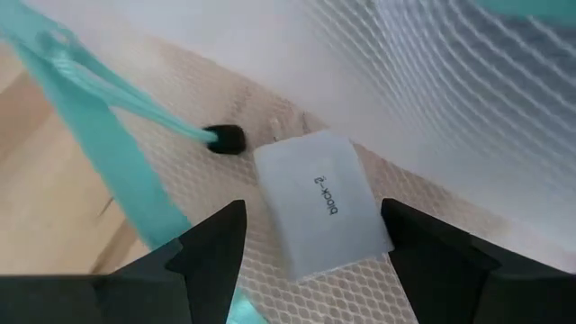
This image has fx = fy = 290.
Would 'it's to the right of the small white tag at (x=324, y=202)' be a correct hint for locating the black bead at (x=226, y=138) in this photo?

no

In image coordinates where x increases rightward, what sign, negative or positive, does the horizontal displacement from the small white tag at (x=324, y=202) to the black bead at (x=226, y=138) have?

negative

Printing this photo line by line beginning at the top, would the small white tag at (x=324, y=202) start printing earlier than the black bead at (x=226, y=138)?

no

